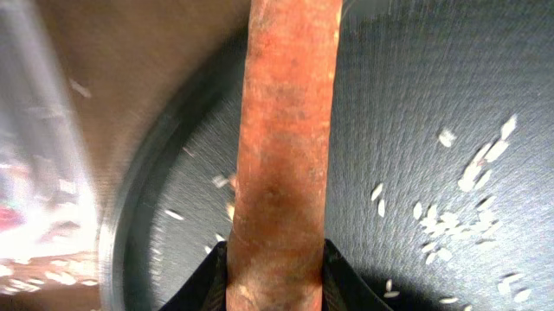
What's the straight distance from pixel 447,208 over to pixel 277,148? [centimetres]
9.2
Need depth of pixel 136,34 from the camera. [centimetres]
11.8
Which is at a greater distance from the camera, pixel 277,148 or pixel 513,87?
pixel 513,87
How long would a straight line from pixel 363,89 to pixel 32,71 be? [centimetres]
14.4
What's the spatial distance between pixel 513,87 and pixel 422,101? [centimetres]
3.2
